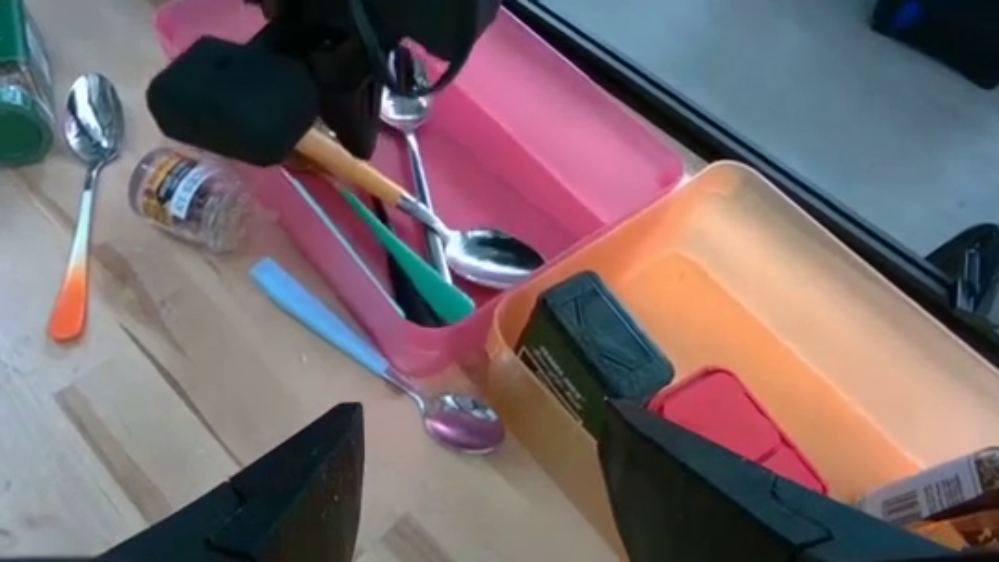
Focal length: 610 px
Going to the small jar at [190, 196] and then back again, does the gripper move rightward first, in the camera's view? No.
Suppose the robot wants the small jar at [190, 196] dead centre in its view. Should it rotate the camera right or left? Left.
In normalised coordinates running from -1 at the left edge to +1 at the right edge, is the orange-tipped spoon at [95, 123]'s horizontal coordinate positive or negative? Negative.
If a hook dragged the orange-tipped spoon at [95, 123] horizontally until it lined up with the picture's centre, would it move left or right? Right.
